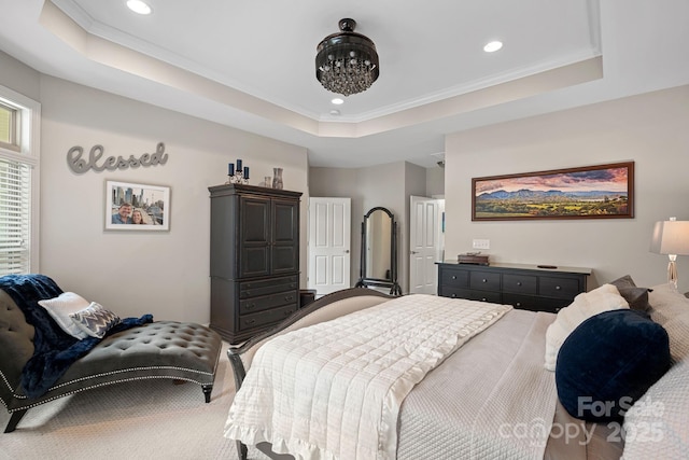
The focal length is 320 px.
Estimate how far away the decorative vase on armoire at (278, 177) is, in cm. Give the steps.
Edge pixels: (278, 167), (278, 189)
Real size ≈ 29.2 cm
Size in pixels = 189 - 167 = 22 px
Distance from the camera = focal length · real size / size in pixels = 320 · 29.2 / 22 = 424.7 cm
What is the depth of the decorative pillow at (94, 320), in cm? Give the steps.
Edge pixels: (78, 310), (104, 337)
Real size ≈ 29.2 cm
Size in pixels = √((104 - 78)² + (337 - 310)²) = 37 px
Distance from the camera = focal length · real size / size in pixels = 320 · 29.2 / 37 = 252.5 cm
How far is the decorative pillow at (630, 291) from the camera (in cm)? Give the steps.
Edge pixels: (621, 276), (648, 311)
Real size ≈ 22.9 cm
Size in pixels = √((648 - 621)² + (311 - 276)²) = 44 px
Distance from the camera = focal length · real size / size in pixels = 320 · 22.9 / 44 = 166.5 cm
